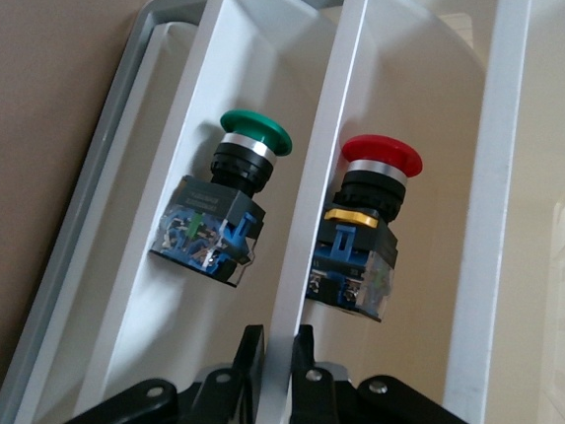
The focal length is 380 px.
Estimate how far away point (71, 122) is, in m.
0.215
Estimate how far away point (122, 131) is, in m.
0.222
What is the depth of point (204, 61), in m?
0.177
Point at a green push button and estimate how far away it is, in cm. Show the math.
Pixel: (250, 124)
Edge pixels: (225, 114), (291, 145)
Apparent span = √((291 - 225)² + (145 - 114)²) = 73 px
True span ≈ 3.4 cm
Depth = focal length × true span / apparent span = 380 × 3.4 / 73 = 17.7 cm
